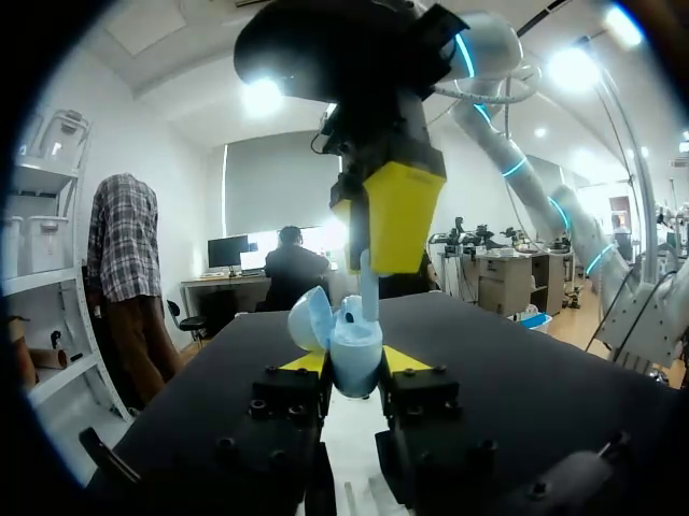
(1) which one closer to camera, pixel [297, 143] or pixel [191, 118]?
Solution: pixel [191, 118]
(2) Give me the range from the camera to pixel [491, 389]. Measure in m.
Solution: 0.21
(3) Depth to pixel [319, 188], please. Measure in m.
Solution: 2.62
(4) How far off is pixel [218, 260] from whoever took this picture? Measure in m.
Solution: 2.27
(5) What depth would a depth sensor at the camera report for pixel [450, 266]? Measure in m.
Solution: 2.49
